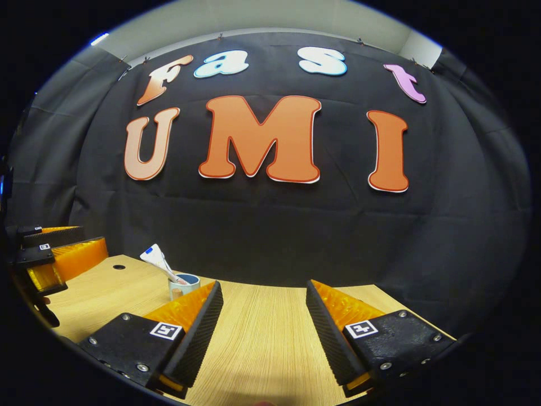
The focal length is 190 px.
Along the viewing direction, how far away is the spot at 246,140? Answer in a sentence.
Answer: The distance between the lens and the spot at 246,140 is 55.6 cm.
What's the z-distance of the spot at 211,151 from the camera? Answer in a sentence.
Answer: Judging by eye, the spot at 211,151 is 56.8 cm from the camera.
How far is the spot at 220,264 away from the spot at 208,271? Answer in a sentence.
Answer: A string stretched from the spot at 220,264 to the spot at 208,271 would measure 6.3 cm.
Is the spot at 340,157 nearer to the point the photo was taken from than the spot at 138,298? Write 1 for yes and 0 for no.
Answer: 0
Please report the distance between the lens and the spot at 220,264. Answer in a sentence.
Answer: The spot at 220,264 sits 59.3 cm from the camera.
